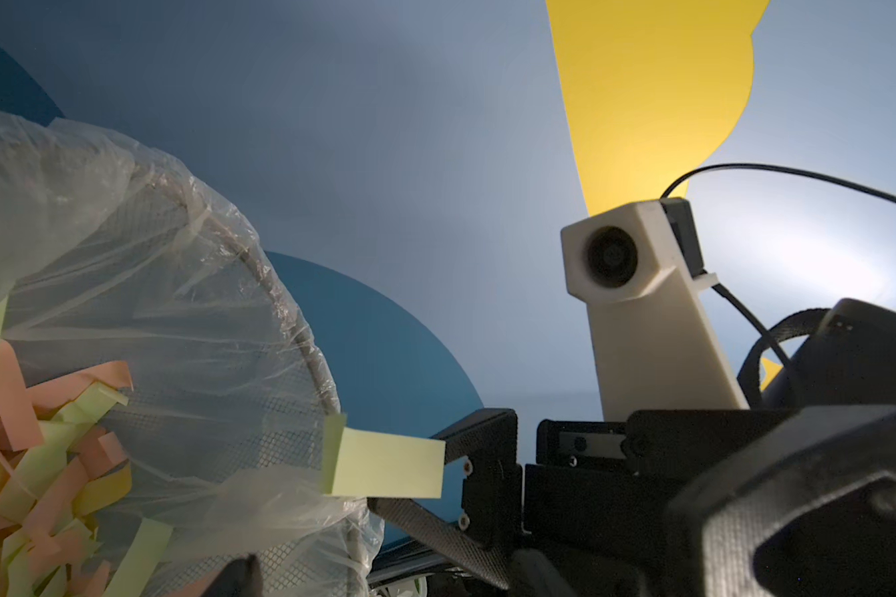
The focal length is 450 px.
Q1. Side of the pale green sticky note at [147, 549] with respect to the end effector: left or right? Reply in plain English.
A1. It's left for the pale green sticky note at [147, 549].

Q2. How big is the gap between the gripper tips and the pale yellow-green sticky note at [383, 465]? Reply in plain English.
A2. Distance is 4.8 cm.

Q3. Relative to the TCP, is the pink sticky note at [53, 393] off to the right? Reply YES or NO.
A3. NO

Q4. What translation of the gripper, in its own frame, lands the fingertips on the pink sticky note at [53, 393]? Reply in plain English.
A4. The TCP reaches the pink sticky note at [53, 393] after a tool-frame translation of 21.0 cm to the left, 8.8 cm down and 16.1 cm forward.

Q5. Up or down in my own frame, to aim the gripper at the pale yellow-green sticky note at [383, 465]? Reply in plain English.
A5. For pointing at the pale yellow-green sticky note at [383, 465], the required vertical shift in the end effector's frame is down.

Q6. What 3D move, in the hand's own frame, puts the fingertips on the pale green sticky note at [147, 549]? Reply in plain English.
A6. Using the gripper's own axes, the move from the fingertips to the pale green sticky note at [147, 549] is 14.8 cm to the left, 16.2 cm down and 11.6 cm forward.

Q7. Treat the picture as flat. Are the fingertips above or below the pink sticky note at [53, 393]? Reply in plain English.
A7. The fingertips appear below the pink sticky note at [53, 393] in the picture.

